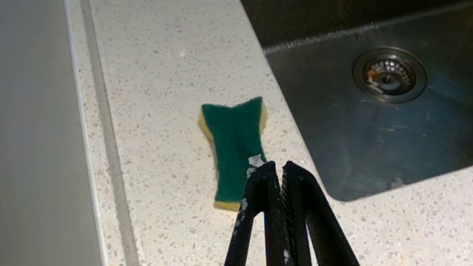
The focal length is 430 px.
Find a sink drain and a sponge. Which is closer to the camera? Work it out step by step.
Sink drain: pixel (390, 77), depth ≈ 69.4 cm
Sponge: pixel (232, 125), depth ≈ 36.0 cm
Depths: 36.0 < 69.4
Closer: sponge
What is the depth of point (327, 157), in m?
0.629
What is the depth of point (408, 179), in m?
0.605
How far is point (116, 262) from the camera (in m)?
0.282
